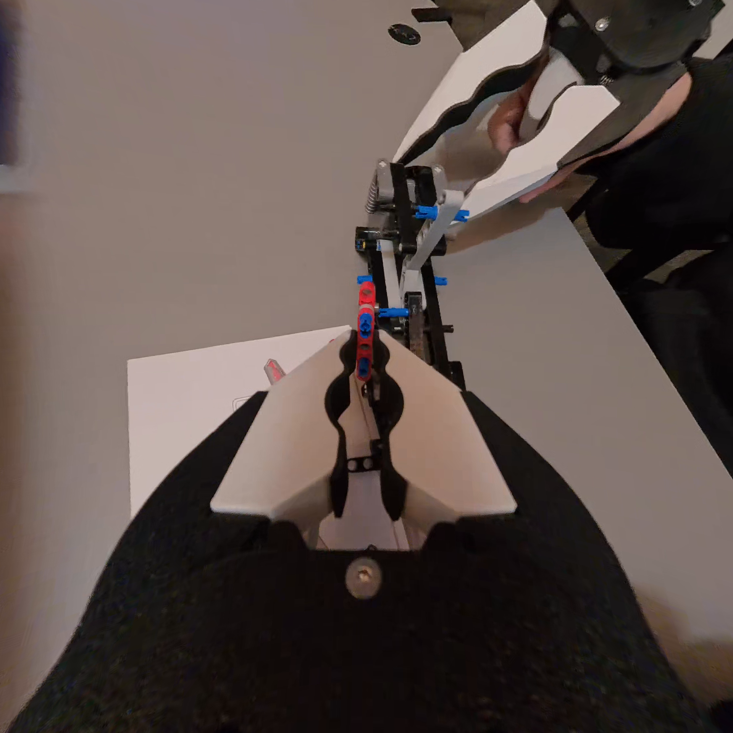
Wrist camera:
In terms of distance from the camera, does the grey beam at (436, 226) exceed the white instruction booklet at (198, 388)? (yes/no)
Answer: no
distance from camera to the point at (336, 466)? (in centimetres)
Answer: 7.3
Work out how far the white instruction booklet at (198, 388) is from the long black Lego chassis at (400, 222). (in centimetres)
Answer: 14.1
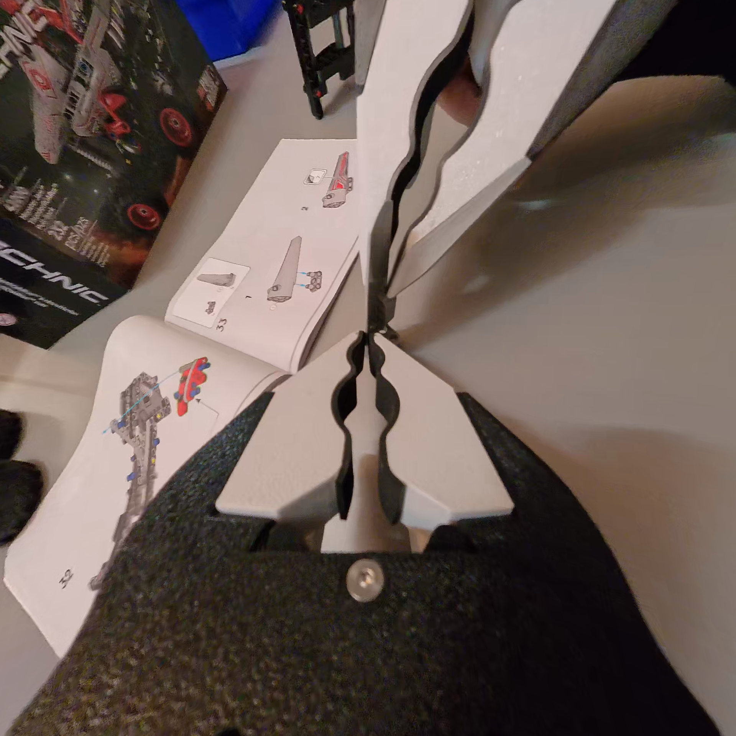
In terms of distance from the camera, does the grey table at (577, 358) exceed the point at (499, 205)? (yes/no)
Answer: no
distance from camera to the point at (638, 270)? (in centimetres)
Answer: 15.4
Work out how far the point at (332, 684) is from the grey table at (577, 358). (in centimetres)
Answer: 15.7
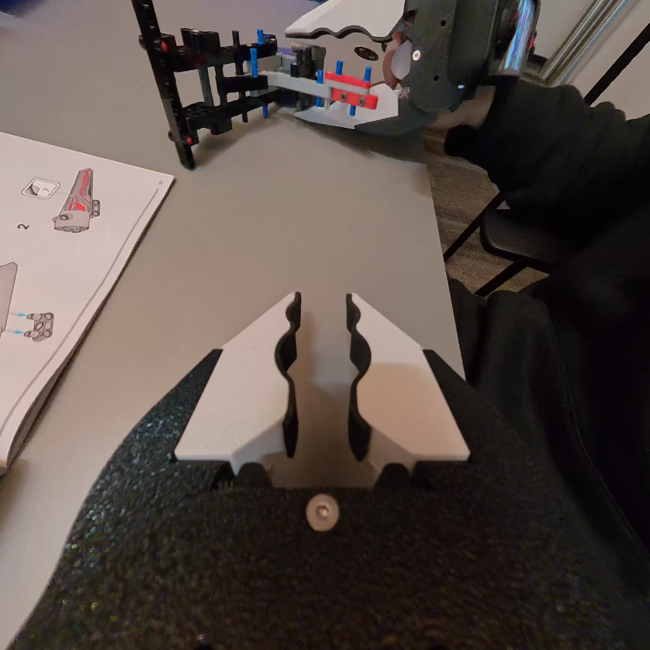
In terms of distance from the camera, does the grey bench at (281, 218) exceed the open instruction booklet at (70, 253)? (yes/no)
Answer: yes
distance from camera to the point at (93, 56)? (in centimetres)
Answer: 24.8
Work out how far the grey bench at (281, 218) is from the open instruction booklet at (70, 253). (in centimetres)
Answer: 13.5
